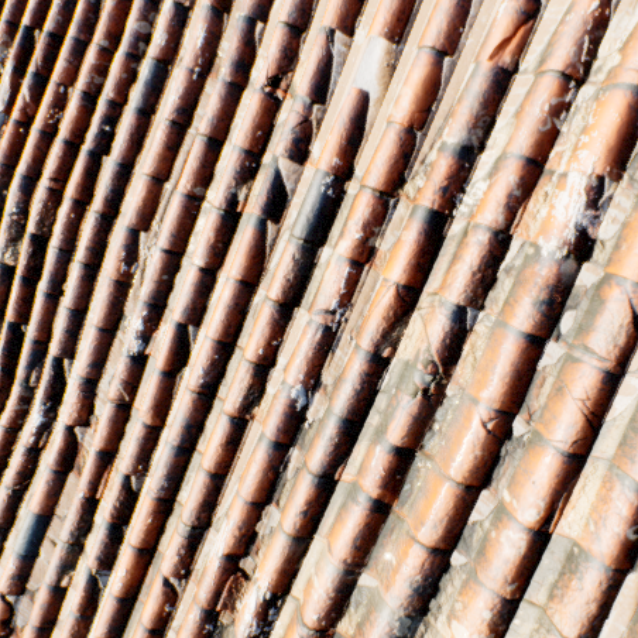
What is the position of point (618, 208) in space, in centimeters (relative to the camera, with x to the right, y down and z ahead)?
(76, -28, 109)

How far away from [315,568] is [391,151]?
1.32 metres

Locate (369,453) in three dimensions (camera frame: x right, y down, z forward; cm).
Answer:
(16, 41, 134)

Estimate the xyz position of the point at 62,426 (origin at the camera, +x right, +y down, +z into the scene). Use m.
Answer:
(-1.07, 0.47, 2.02)

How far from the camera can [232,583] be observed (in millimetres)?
1551

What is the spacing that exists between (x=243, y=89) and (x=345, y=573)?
1705 mm

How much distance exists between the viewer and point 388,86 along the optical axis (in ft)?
4.79

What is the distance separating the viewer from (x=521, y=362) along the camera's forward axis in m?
1.13

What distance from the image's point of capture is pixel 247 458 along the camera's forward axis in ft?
5.21

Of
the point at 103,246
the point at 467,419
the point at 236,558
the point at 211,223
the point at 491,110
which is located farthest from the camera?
the point at 103,246

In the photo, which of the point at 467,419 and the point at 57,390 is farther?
the point at 57,390

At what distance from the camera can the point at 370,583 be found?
4.30 feet

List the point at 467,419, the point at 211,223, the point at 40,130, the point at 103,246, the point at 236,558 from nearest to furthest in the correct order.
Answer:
1. the point at 467,419
2. the point at 236,558
3. the point at 211,223
4. the point at 103,246
5. the point at 40,130

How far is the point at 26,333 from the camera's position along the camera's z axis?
2.30m

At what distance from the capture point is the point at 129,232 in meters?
1.93

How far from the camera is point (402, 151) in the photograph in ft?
4.50

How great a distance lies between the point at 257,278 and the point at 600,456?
119cm

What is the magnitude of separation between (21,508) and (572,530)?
7.71 feet

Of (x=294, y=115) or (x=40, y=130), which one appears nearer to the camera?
(x=294, y=115)

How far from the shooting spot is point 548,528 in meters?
1.08

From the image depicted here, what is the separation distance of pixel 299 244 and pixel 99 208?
101 cm

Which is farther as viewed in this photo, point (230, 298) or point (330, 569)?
point (230, 298)

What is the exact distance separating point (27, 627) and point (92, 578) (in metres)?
0.51
